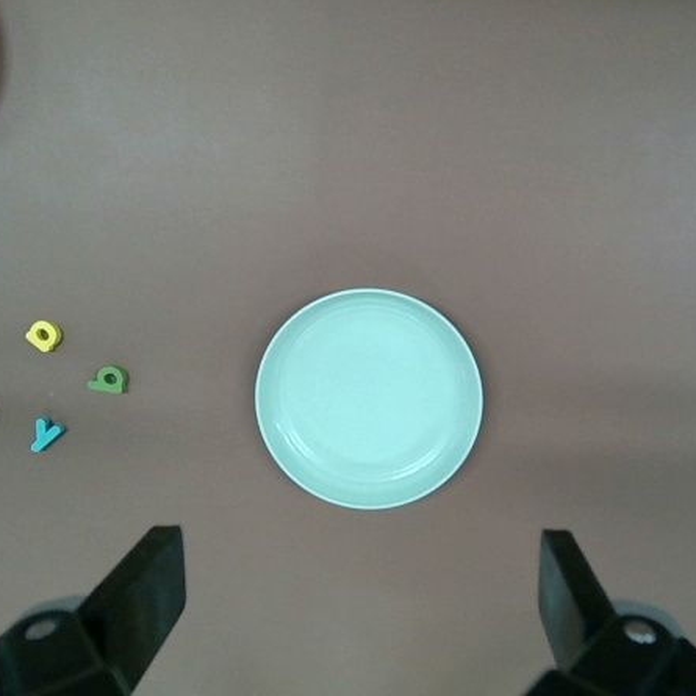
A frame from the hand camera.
> How far must I push the gripper forward so the fingertips line up with the round mint-green plastic plate at <369, 390>, in centimetres?
38.3 cm
